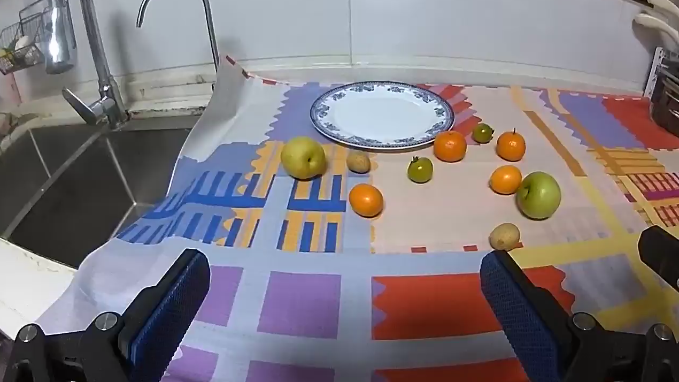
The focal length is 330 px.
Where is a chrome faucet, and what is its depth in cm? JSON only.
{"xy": [109, 107], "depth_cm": 52.1}
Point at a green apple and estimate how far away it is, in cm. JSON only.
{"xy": [540, 195], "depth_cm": 28.2}
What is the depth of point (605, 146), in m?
0.414
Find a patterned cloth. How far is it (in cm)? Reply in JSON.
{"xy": [341, 337], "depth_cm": 21.4}
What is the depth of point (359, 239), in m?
0.297
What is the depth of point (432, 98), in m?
0.519
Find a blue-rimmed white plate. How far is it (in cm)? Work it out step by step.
Position in the image: (373, 115)
Edge pixels: (310, 113), (453, 117)
Size in pixels = sqrt((453 - 310)^2 + (117 - 113)^2) = 143 px
Real size: about 21.2 cm
Distance from the camera = focal length * real size / size in pixels = 330 * 21.2 / 143 = 48.9 cm
